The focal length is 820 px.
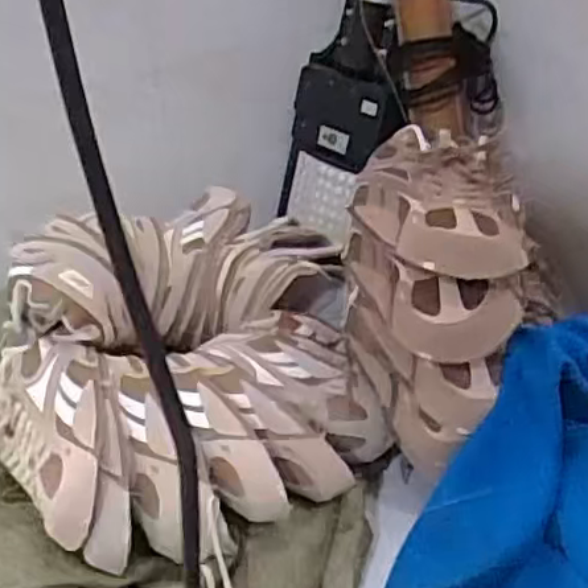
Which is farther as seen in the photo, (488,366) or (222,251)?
(222,251)

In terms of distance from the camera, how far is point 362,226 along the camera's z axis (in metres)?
0.79

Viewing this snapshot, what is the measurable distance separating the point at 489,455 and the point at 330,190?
671 millimetres

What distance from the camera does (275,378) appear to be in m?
0.86

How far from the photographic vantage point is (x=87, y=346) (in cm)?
83.9

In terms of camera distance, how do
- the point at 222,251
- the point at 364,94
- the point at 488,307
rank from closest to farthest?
the point at 488,307 < the point at 222,251 < the point at 364,94

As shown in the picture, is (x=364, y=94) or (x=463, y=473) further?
(x=364, y=94)

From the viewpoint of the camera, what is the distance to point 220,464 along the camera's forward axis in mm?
766

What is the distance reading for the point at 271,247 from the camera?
1006mm

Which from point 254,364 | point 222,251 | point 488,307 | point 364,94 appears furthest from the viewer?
point 364,94

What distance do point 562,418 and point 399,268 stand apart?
19.4cm

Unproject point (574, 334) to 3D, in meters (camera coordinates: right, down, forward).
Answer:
(0.260, 0.038, 0.776)

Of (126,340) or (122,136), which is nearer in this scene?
(126,340)

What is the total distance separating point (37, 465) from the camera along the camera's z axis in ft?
2.44

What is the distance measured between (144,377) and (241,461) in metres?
0.14

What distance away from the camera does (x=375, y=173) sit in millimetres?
806

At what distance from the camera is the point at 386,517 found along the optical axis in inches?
35.11

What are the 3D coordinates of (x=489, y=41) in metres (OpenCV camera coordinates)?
(0.282, -0.364, 1.221)

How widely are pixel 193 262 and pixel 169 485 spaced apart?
0.963 feet

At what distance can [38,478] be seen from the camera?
29.01 inches

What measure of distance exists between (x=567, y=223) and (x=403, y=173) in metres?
0.39

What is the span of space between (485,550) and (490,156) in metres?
0.36

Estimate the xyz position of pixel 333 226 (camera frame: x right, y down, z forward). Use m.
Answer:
(0.061, -0.104, 1.279)
